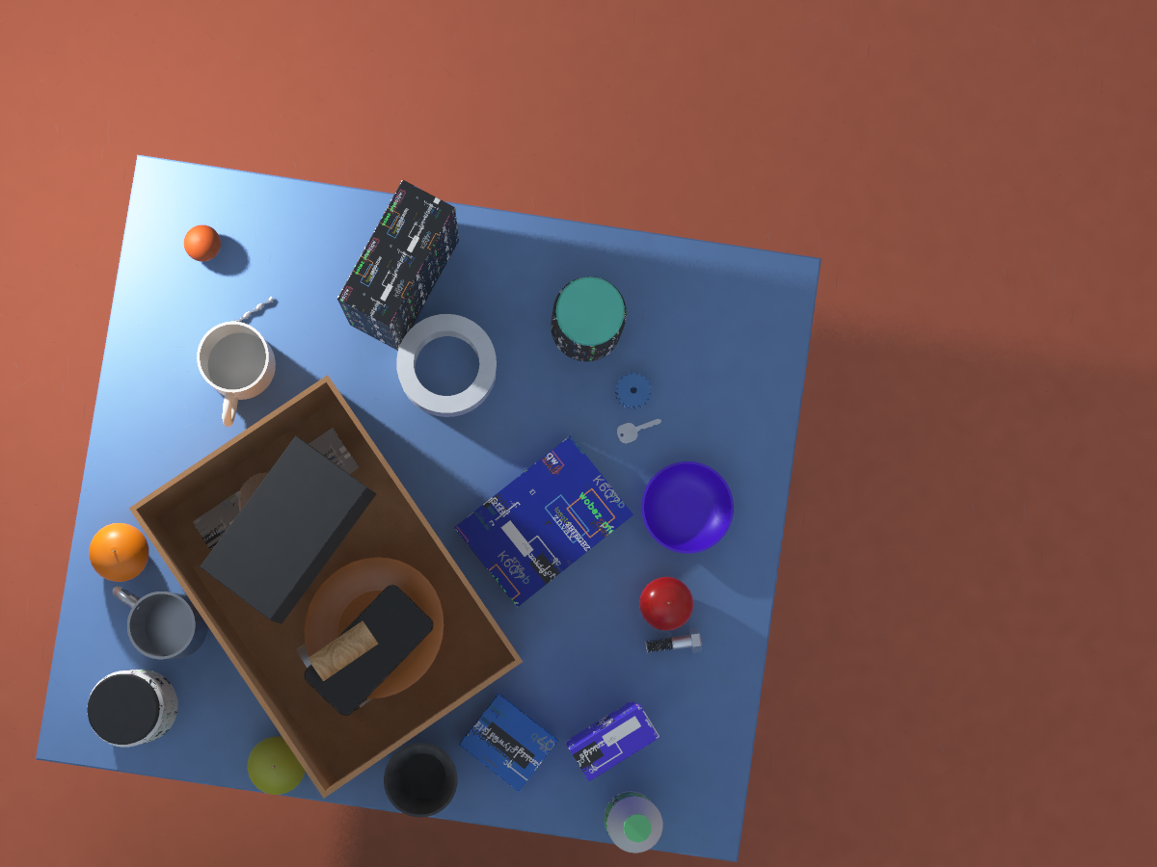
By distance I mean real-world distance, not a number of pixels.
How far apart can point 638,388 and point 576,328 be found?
0.158 m

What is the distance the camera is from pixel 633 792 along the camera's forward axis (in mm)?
2630

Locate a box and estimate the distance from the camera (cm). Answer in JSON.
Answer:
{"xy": [287, 531], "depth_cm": 249.0}

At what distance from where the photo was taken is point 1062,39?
342.5 centimetres

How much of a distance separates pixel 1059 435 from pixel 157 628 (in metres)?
1.414

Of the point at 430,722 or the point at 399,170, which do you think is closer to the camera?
the point at 430,722

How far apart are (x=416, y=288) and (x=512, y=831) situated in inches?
41.75

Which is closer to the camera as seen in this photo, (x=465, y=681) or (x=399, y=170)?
(x=465, y=681)

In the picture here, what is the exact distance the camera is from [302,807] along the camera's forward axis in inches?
129.37

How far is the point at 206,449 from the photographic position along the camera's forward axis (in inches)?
105.12

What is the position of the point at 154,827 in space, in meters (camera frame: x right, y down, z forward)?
(-0.606, 0.565, 3.277)

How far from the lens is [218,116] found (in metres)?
3.373

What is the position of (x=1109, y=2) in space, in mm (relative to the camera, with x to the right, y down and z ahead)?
(796, -647, 3432)

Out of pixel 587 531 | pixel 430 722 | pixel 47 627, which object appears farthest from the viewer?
pixel 47 627

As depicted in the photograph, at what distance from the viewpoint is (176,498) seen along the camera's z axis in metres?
2.607

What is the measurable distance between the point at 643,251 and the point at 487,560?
410mm

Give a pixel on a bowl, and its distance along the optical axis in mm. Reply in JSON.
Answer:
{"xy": [687, 507], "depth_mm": 2678}

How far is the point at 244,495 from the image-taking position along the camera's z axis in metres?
2.559

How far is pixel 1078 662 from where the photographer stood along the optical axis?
3.341 metres
